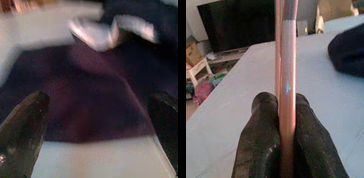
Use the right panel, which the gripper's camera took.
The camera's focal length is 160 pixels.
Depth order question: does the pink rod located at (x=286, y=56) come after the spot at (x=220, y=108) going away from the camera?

No.

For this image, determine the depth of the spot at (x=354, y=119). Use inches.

9.1

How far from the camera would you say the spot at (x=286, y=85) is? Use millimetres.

65

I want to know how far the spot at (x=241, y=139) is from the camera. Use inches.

2.4

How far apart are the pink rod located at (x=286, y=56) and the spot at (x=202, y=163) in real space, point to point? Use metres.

0.205

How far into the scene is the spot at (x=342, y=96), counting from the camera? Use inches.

11.3

